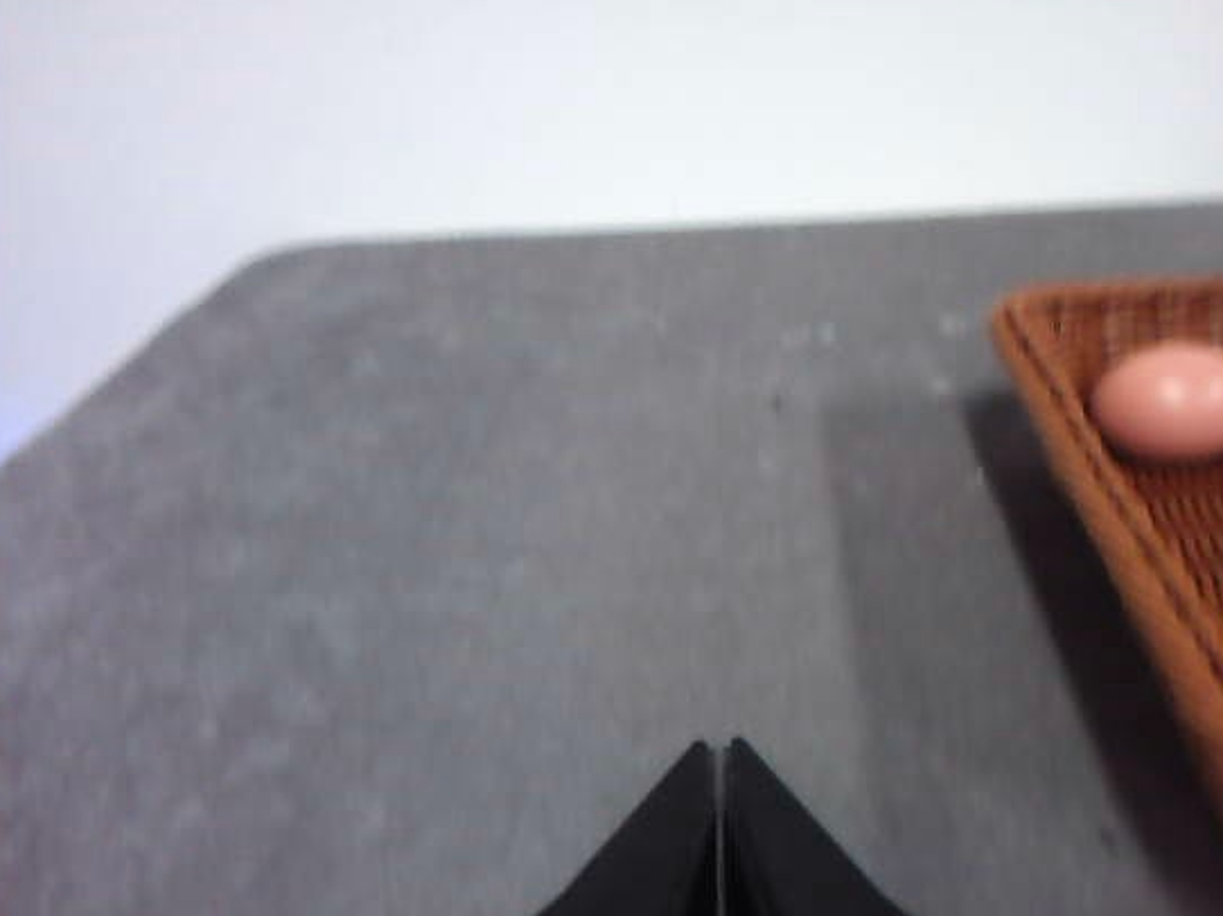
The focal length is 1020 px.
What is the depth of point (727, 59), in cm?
64.6
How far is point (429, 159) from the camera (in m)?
0.680
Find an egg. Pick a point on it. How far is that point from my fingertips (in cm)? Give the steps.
Where the fingertips would meet: at (729, 768), depth ≈ 12.3 cm
Egg: at (1183, 398), depth ≈ 36.0 cm
Ahead = object depth − fingertip depth = 36.0 − 12.3 = 23.7 cm
Right of the fingertips ≈ 16.1 cm
Down from the fingertips ≈ -7.3 cm
Straight-line distance = √(ahead² + right² + down²) = √(23.7² + 16.1² + (-7.3)²) = 29.6 cm
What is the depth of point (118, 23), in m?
0.640
